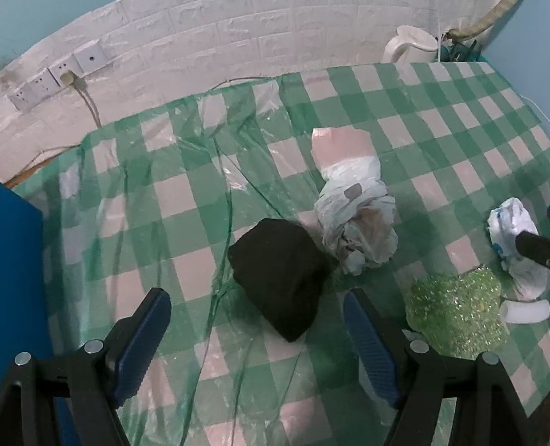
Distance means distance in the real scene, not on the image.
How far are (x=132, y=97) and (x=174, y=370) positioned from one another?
0.74 meters

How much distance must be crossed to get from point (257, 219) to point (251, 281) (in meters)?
0.07

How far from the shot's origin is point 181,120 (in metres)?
0.23

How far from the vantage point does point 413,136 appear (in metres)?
0.24

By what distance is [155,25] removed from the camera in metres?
0.47

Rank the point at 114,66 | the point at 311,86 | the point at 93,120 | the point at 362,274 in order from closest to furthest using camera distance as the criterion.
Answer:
the point at 362,274 → the point at 311,86 → the point at 114,66 → the point at 93,120

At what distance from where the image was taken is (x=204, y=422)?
0.471 feet

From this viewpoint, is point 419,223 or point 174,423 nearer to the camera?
point 174,423

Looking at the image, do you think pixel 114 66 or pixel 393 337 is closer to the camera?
pixel 393 337

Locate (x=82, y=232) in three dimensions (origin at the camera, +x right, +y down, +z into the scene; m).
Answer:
(-0.161, 0.009, 0.188)

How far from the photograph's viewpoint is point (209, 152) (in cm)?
22.7

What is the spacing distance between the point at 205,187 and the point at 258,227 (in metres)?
0.07

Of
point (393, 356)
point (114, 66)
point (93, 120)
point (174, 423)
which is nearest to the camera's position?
point (393, 356)

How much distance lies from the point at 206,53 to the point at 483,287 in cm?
73.6

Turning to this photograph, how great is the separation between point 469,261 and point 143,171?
0.982ft

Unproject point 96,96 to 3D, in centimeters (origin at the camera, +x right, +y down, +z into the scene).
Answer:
(-49.2, -35.3, 58.0)

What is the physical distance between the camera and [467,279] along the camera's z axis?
0.582 feet

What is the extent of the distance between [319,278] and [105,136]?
23.6 centimetres

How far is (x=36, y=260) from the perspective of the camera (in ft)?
0.60

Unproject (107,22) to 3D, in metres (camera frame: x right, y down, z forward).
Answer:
(-0.374, -0.464, 0.408)

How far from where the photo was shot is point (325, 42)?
2.132ft

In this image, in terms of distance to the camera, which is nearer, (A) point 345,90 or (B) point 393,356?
(B) point 393,356

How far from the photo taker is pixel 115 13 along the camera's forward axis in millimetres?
397
